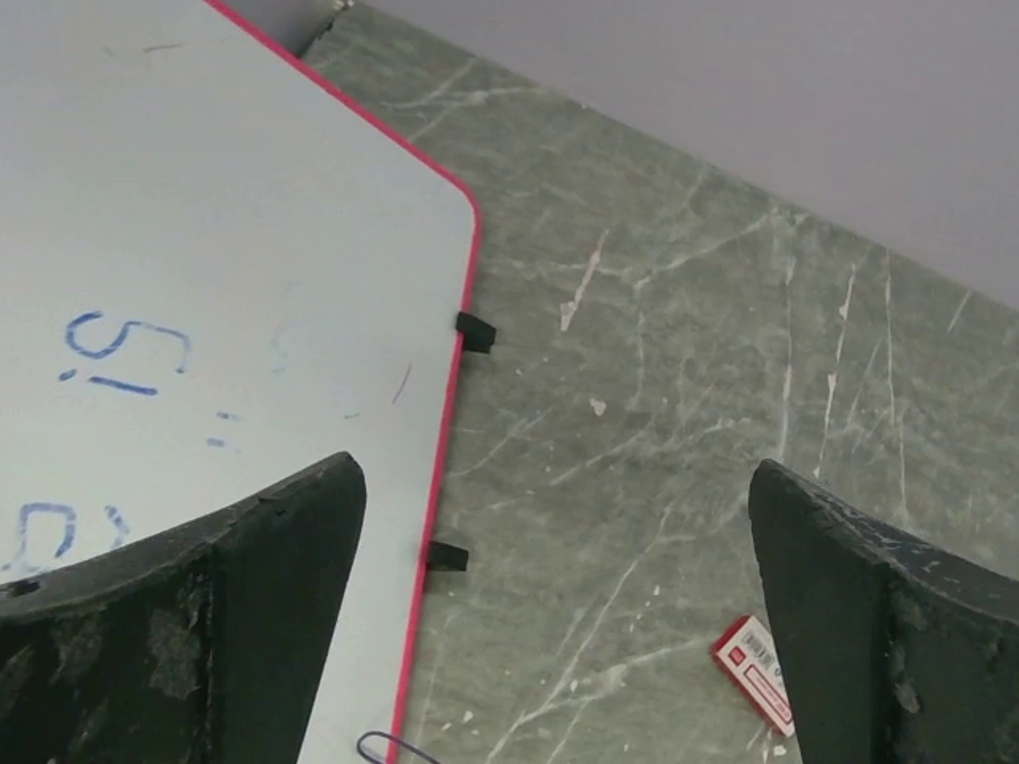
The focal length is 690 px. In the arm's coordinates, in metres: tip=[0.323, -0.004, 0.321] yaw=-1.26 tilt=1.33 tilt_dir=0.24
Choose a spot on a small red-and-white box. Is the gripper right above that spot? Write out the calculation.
Small red-and-white box: pixel (741, 651)
Going straight down, the gripper lands at: (436, 618)
Gap right in the picture: about 0.198 m
Gap up in the picture: about -0.016 m
Picture right, in the arm's axes = (cos(yaw), sin(yaw)) = (cos(-1.26), sin(-1.26)) = (0.306, -0.952)
Picture up, in the arm's axes = (-sin(yaw), cos(yaw)) = (0.952, 0.306)
Move = gap right * picture right + gap up * picture up = 0.198 * (0.306, -0.952) + (-0.016) * (0.952, 0.306) = (0.045, -0.193) m
Goal = tip + move = (0.323, -0.004) + (0.045, -0.193) = (0.368, -0.197) m
Distance to move = sqrt(0.045^2 + (-0.193)^2) = 0.198 m
Lined up (within 0.02 m)? 0.198 >= 0.02, so no
